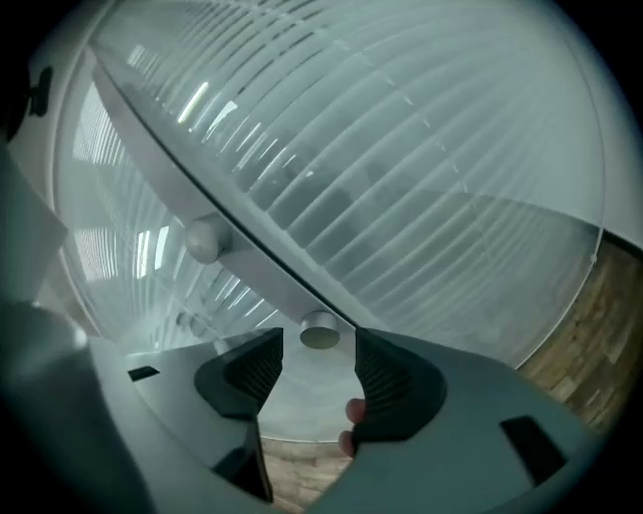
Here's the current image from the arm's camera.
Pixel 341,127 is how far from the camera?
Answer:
~7.9 centimeters
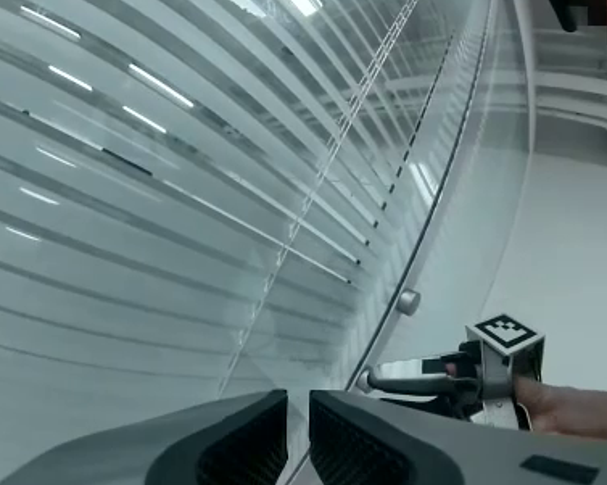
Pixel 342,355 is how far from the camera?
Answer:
~27.7 centimeters
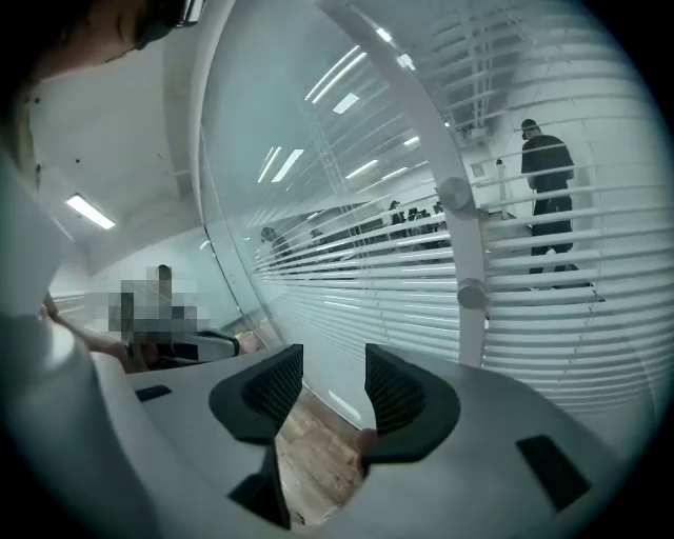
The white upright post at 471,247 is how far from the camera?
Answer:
~14.6 centimeters
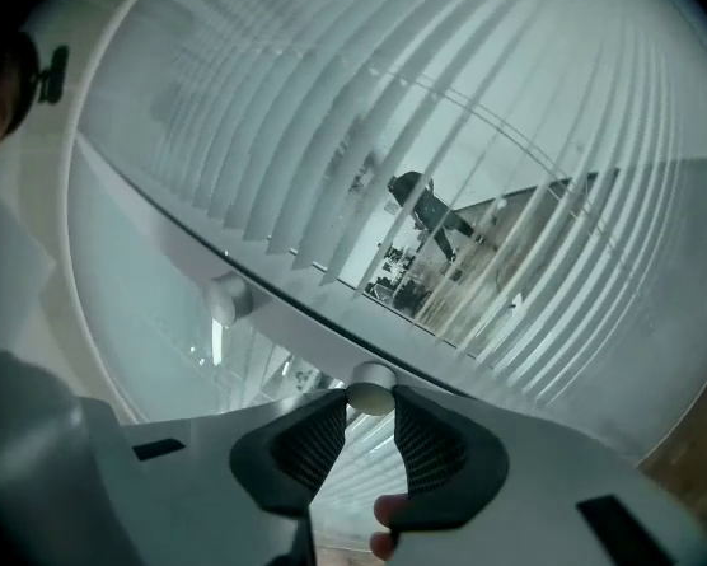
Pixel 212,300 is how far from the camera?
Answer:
~10.9 centimeters
